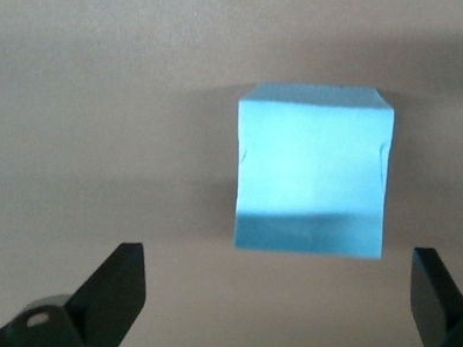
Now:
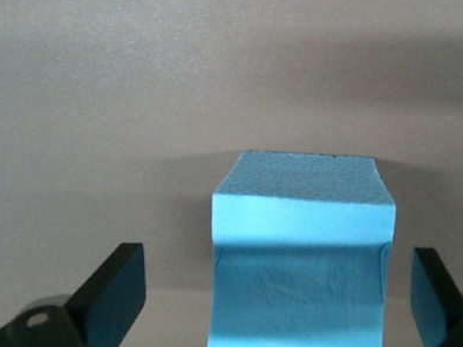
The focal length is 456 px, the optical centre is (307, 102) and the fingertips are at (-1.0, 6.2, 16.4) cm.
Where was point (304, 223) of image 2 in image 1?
[316, 125]
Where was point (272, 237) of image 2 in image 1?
[289, 137]
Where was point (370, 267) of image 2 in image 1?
[372, 164]
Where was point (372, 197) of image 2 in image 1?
[374, 106]
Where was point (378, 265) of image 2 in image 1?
[378, 162]
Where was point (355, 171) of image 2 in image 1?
[360, 94]
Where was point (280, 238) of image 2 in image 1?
[296, 138]
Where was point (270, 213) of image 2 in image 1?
[287, 117]
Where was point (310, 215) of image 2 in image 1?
[321, 119]
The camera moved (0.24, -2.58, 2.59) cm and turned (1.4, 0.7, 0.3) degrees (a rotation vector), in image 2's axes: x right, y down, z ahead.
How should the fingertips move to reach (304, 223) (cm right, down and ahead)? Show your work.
Match in image 1: (316, 125)
Lens distortion: small
With the camera's turn undone = (316, 125) rotated by (-1.4, -0.7, -0.3) degrees = (311, 136)
Parallax in y = 136 - 223 = -87 px
Pixels from centre = 136 - 102 = 34 px
Depth = (focal length * move down - pixels from centre * move ahead) / parallax = (456 * (-2.58) - 34 * 2.59) / (-87) = (-1176.48 - 88.06) / (-87) = -1264.54 / (-87) = 14.5 cm
Right of the camera = (x - centre x) * depth / focal length = (304 - 307) * 14.5 / 456 = -0.1 cm
Down from the camera = (y - centre y) * depth / focal length = (223 - 102) * 14.5 / 456 = 3.8 cm
Offset = (right, down, depth) - fingertips = (-0.1, 3.8, 14.5) - (-1.0, 6.2, 16.4) = (0.9, -2.4, -1.9) cm
If I closed now, would that point be between the fingertips? no
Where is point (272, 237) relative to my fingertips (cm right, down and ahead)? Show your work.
Match in image 1: (289, 137)
Lens distortion: small
With the camera's turn undone = (289, 137) rotated by (-1.4, -0.7, -0.3) degrees = (284, 148)
Parallax in y = 148 - 237 = -89 px
Pixels from centre = 148 - 102 = 46 px
Depth = (focal length * move down - pixels from centre * move ahead) / parallax = (456 * (-2.58) - 46 * 2.59) / (-89) = (-1176.48 - 119.14) / (-89) = -1295.62 / (-89) = 14.6 cm
Right of the camera = (x - centre x) * depth / focal length = (272 - 307) * 14.6 / 456 = -1.1 cm
Down from the camera = (y - centre y) * depth / focal length = (237 - 102) * 14.6 / 456 = 4.3 cm
Offset = (right, down, depth) - fingertips = (-1.1, 4.3, 14.6) - (-1.0, 6.2, 16.4) = (-0.1, -1.9, -1.8) cm
If I closed now, would that point be between the fingertips? no
